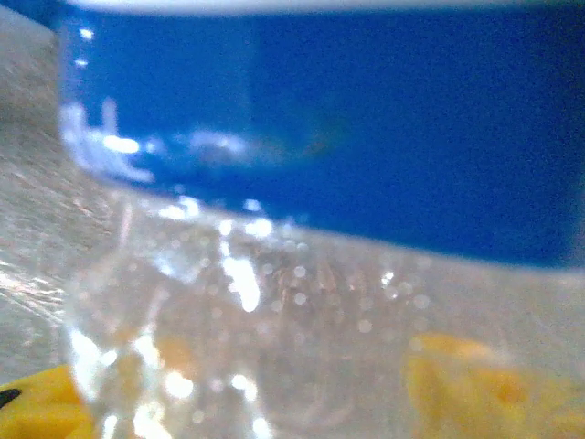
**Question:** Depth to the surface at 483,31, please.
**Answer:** approximately 12.6 cm

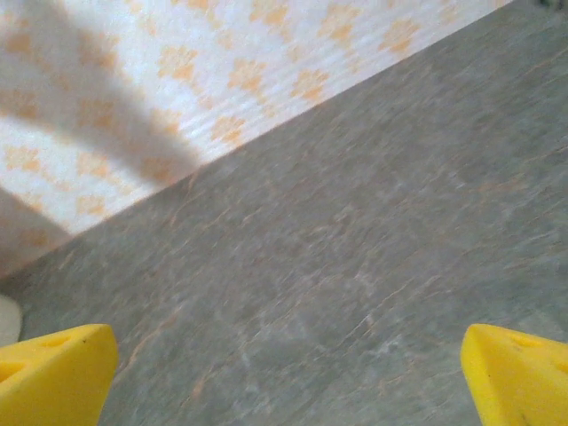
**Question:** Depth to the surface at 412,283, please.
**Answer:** approximately 32.8 cm

